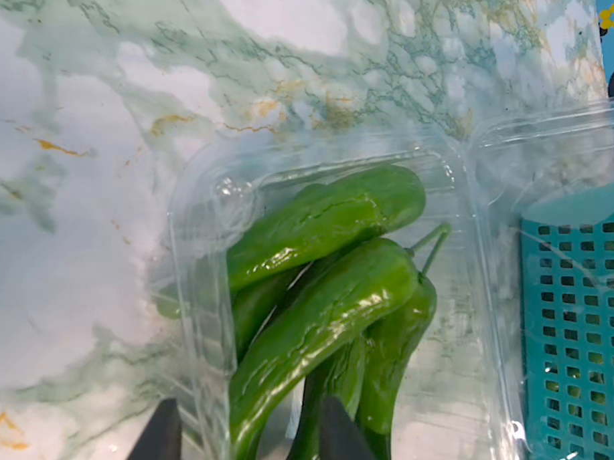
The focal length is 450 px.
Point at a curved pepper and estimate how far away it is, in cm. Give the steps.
Position in the image: (337, 213)
Edge pixels: (308, 189), (332, 251)
Size in the image = sqrt((332 - 308)^2 + (251 - 189)^2) = 66 px
Real size ≈ 2.2 cm
Depth = focal length * real size / size in the image = 450 * 2.2 / 66 = 15.0 cm
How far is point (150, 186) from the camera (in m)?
0.153
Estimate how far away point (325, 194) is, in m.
0.164
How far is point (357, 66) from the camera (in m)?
0.235
